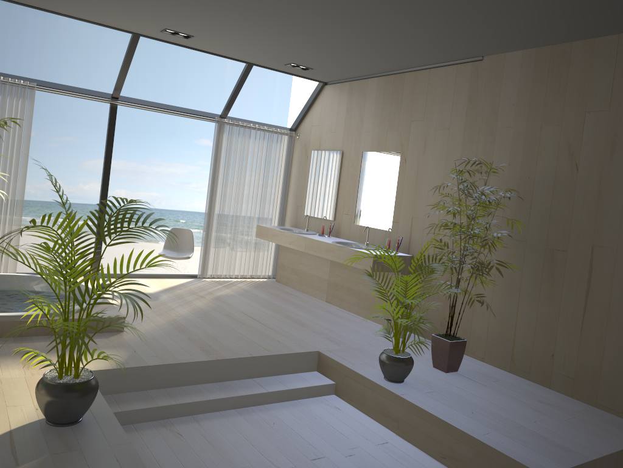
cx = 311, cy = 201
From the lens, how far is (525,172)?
4.57 m

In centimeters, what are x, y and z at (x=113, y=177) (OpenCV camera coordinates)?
(-593, -74, 1612)

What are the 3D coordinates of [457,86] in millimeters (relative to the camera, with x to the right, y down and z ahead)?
(1426, -1122, 5270)

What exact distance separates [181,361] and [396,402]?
1549 mm

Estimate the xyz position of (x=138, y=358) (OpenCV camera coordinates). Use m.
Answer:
(-1.23, 1.11, 3.83)

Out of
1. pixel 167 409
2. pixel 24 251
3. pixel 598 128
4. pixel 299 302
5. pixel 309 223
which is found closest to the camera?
pixel 167 409

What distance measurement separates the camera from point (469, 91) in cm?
514

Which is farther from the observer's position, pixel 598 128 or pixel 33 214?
pixel 33 214

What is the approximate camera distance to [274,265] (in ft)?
24.9

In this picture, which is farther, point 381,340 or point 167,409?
point 381,340

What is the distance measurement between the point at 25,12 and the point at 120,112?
11.6ft

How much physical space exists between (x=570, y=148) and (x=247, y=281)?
4411 millimetres

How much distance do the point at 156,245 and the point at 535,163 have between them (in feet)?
46.1

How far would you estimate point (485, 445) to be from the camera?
3.11 meters

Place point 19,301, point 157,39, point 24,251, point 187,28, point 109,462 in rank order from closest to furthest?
1. point 109,462
2. point 19,301
3. point 187,28
4. point 157,39
5. point 24,251

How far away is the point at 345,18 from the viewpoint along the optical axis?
14.5ft

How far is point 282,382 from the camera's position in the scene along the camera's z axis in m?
4.15

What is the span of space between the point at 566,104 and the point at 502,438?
2618 mm

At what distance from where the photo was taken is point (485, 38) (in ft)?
14.8

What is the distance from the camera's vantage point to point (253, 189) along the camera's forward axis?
7253mm

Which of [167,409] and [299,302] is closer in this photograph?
[167,409]

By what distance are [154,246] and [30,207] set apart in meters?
3.63

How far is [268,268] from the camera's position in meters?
7.50
